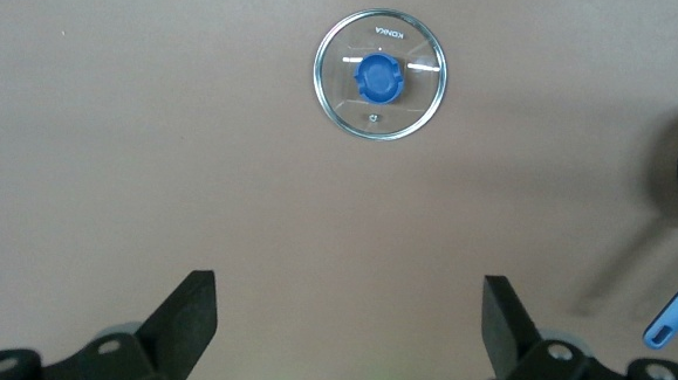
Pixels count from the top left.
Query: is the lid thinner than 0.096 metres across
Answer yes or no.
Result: No.
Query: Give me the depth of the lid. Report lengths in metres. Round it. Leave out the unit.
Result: 0.54
